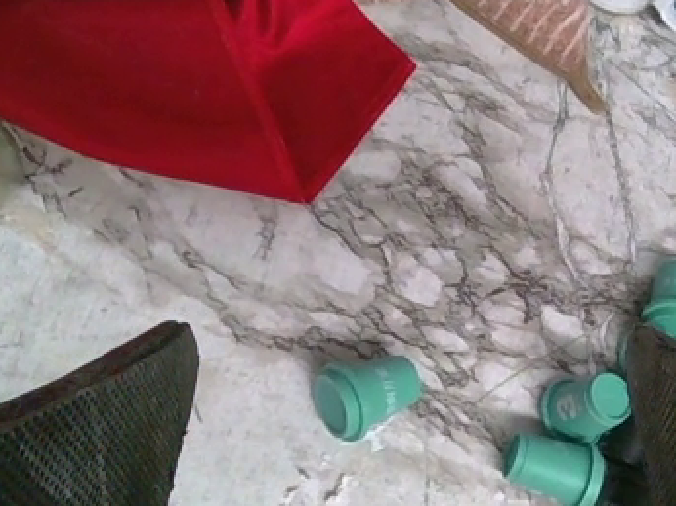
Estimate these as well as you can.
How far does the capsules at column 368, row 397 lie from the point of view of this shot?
13.3 inches
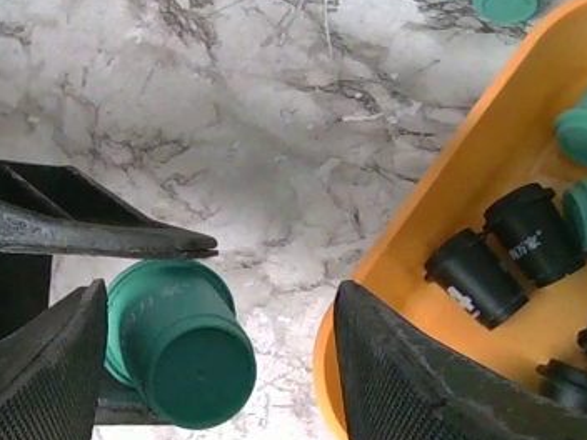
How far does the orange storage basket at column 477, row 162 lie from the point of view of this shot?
12.6 inches
